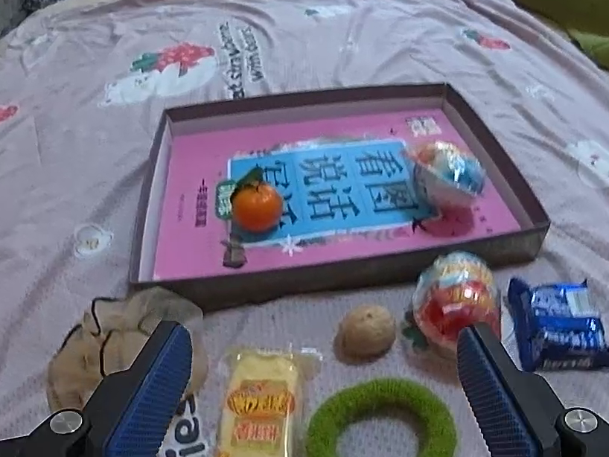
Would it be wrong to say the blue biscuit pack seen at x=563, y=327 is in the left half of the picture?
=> Yes.
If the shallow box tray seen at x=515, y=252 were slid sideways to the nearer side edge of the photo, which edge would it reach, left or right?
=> Right.
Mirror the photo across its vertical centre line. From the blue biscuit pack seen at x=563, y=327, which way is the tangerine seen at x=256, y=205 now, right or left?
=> Right.
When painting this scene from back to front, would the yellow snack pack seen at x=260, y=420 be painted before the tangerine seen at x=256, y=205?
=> No.
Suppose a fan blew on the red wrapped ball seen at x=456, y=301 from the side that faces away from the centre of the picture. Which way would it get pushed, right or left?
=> Left.
